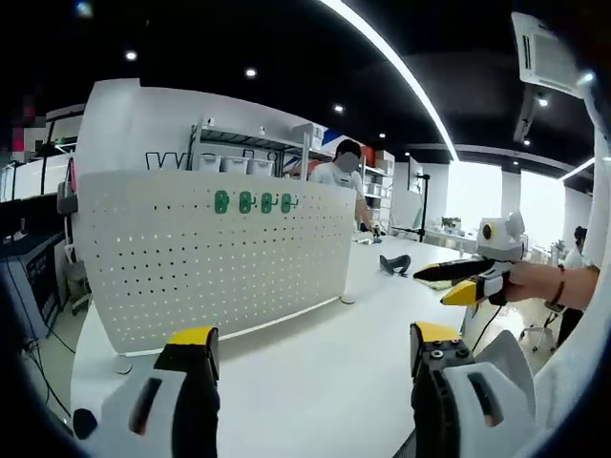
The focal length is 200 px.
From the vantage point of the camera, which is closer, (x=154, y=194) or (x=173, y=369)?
(x=173, y=369)

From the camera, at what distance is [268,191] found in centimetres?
42.2

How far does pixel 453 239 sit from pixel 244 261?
3.374 meters

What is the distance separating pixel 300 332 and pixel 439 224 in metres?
3.949

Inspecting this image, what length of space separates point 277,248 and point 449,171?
596.0 centimetres

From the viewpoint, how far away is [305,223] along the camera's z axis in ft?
1.676

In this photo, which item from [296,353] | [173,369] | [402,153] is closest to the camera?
[173,369]

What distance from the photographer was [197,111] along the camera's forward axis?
2.048 meters

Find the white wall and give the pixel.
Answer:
[143, 124]

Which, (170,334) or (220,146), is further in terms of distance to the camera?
(220,146)

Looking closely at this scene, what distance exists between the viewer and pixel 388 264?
928 mm

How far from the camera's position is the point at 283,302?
0.510 m

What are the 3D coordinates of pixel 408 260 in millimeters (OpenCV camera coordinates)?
(497, 134, 938)

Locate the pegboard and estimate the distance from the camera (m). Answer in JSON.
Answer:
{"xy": [210, 258], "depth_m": 0.360}

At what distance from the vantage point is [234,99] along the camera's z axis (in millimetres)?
2362

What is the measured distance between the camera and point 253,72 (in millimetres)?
1825

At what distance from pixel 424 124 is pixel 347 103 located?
181.4 cm

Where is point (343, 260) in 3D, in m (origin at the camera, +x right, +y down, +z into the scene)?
(0.107, 0.089, 0.652)

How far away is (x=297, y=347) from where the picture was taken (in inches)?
16.27
